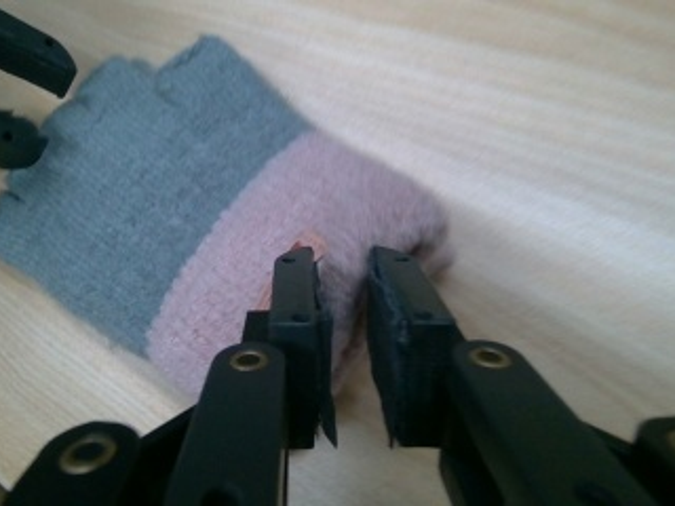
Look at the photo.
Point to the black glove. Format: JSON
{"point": null}

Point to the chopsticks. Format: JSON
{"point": null}

